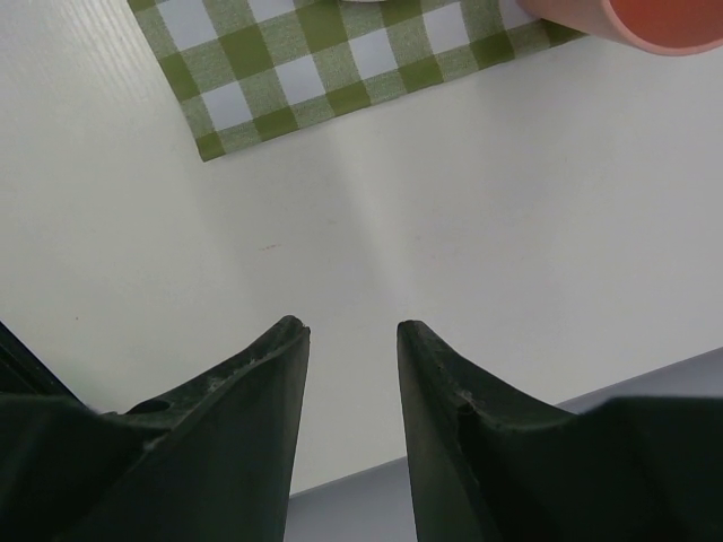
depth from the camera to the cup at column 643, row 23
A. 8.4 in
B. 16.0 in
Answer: A
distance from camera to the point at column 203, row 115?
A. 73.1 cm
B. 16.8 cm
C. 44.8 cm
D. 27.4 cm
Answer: D
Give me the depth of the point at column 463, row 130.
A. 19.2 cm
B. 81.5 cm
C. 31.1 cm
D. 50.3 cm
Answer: C
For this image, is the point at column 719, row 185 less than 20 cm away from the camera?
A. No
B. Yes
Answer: A
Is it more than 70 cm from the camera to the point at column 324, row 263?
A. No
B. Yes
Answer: A
